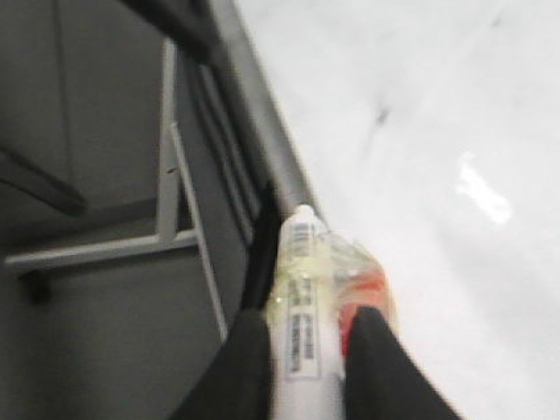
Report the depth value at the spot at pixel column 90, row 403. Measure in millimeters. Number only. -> 1213
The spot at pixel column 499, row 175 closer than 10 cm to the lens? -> no
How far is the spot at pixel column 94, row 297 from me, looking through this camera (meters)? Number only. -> 1.339
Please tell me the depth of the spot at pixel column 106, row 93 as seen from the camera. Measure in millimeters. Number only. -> 1068
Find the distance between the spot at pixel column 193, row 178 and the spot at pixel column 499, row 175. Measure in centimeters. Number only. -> 61.2
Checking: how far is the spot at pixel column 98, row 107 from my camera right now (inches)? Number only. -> 43.0
